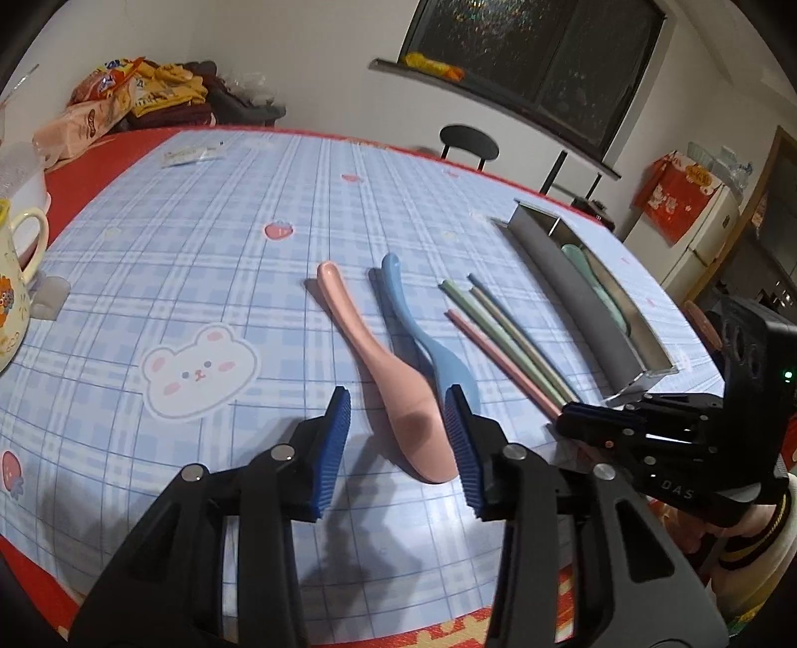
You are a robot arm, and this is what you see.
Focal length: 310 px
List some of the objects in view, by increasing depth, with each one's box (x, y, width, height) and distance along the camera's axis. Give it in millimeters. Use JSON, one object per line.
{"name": "pink spoon", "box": [317, 261, 141, 222], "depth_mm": 139}
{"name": "blue spoon", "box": [382, 253, 98, 161], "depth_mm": 156}
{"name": "chopstick", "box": [446, 310, 115, 112], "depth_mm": 191}
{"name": "grey rectangular box", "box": [508, 200, 169, 206], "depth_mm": 202}
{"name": "chopstick", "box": [440, 280, 128, 127], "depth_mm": 218}
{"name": "chopstick", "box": [468, 273, 115, 129], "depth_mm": 242}
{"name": "green spoon", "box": [561, 244, 68, 91], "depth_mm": 350}
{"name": "black chair", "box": [440, 125, 59, 45], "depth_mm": 1024}

